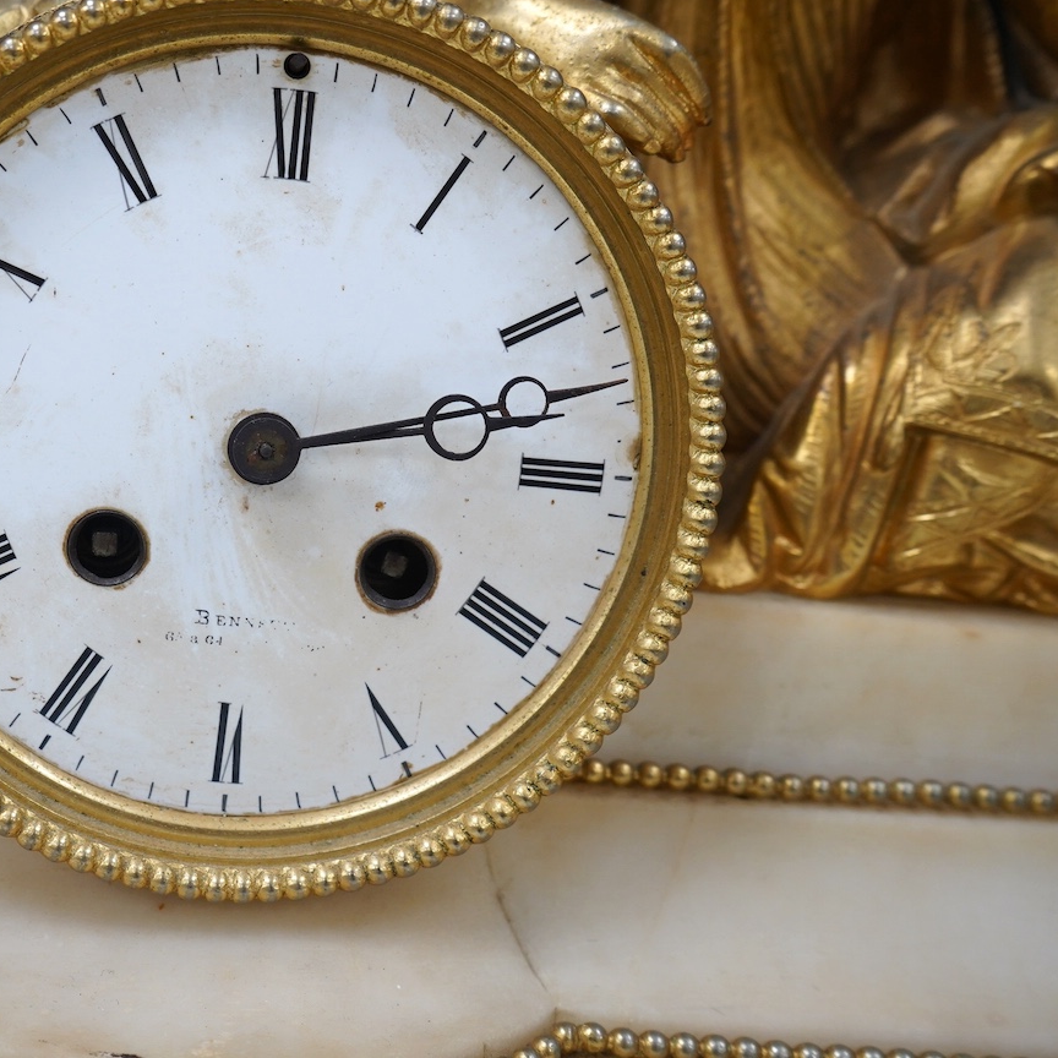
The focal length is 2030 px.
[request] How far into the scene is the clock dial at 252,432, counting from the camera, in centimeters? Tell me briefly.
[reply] About 23 centimetres.
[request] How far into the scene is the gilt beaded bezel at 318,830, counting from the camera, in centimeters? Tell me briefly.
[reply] About 23 centimetres.
